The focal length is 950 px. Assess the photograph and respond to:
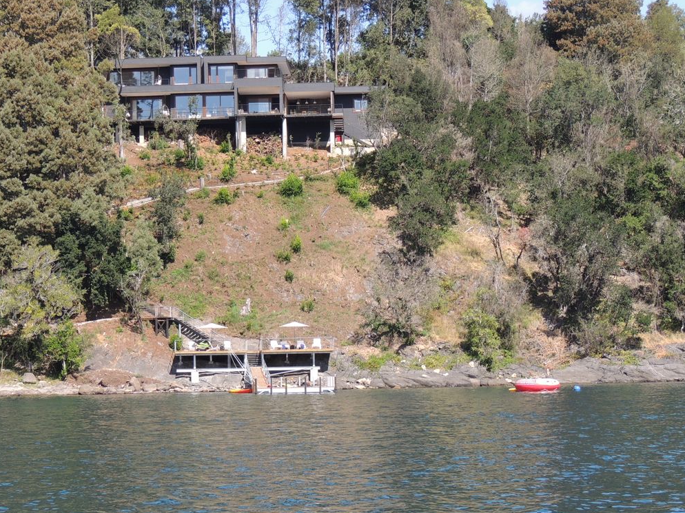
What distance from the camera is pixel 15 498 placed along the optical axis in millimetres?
32051

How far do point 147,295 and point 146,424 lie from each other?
26.3 m

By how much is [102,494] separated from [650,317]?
51.0 meters

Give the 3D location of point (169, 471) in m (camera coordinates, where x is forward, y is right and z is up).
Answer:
(36.79, -6.69, -8.29)

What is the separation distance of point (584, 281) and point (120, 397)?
3584 centimetres

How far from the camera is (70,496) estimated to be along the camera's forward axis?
107 ft

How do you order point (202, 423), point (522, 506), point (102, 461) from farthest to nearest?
1. point (202, 423)
2. point (102, 461)
3. point (522, 506)

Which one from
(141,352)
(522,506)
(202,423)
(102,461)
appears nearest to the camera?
(522,506)

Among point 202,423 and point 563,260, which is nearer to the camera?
point 202,423

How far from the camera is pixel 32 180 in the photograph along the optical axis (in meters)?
70.0

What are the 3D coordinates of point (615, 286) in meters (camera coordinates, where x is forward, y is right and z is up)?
(74.94, 21.02, -2.26)

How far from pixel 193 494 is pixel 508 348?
4262 cm

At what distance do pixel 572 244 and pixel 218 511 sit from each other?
1952 inches

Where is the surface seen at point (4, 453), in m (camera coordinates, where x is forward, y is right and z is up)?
(40.56, -14.51, -8.47)

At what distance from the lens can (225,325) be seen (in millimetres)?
73195

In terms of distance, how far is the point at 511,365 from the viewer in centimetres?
7076

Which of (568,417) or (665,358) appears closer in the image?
(568,417)

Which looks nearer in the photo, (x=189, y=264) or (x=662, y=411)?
(x=662, y=411)

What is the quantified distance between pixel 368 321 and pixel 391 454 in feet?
107

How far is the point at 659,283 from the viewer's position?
75877 mm

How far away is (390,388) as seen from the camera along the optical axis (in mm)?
67718

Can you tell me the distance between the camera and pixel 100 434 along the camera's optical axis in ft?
150

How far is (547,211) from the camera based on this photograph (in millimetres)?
78441
